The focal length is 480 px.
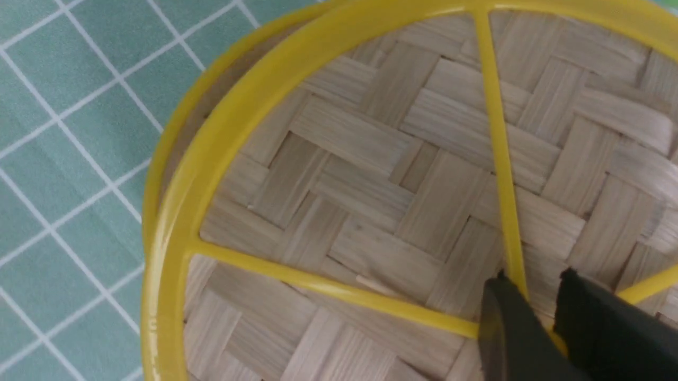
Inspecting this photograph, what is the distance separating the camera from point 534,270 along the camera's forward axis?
0.12 meters

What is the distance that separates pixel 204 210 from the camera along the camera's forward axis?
14.1 cm

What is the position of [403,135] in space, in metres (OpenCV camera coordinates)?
(0.018, -0.017, 0.134)

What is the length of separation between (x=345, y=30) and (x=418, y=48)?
0.02m

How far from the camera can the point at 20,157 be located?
0.25 metres

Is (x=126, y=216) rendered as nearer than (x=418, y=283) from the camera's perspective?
No

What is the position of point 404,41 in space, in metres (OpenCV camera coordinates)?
(0.019, -0.044, 0.137)

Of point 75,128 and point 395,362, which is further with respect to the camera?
point 75,128

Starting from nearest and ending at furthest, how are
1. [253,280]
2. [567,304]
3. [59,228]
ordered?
[567,304], [253,280], [59,228]

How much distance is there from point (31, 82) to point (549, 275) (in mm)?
260

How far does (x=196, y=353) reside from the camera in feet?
0.44

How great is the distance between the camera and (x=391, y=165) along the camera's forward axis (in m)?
0.13

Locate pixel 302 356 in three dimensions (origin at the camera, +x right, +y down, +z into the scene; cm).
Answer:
(-1.0, 4.3, 12.6)

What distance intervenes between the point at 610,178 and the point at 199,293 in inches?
4.45

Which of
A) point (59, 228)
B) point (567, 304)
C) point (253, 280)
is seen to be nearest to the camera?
point (567, 304)

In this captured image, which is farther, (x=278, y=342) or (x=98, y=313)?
(x=98, y=313)

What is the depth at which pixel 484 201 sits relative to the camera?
0.404 ft

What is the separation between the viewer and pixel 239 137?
143 mm

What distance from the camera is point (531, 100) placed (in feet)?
0.42

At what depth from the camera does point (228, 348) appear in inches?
5.19

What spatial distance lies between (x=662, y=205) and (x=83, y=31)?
0.874 feet

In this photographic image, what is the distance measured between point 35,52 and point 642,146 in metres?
0.27

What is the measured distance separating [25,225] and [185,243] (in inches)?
6.37
